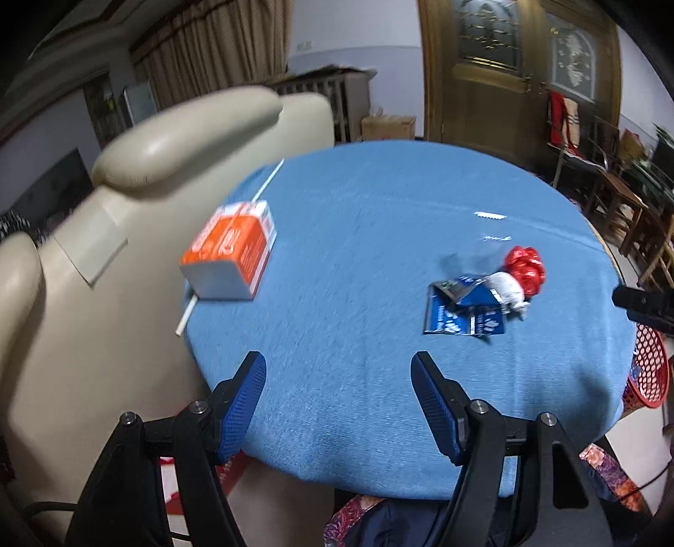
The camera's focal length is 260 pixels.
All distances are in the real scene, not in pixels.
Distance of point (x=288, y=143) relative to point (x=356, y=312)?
64.8 cm.
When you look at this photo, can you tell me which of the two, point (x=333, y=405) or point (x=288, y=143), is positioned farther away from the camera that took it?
Point (x=288, y=143).
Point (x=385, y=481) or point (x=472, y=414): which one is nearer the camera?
Point (x=472, y=414).
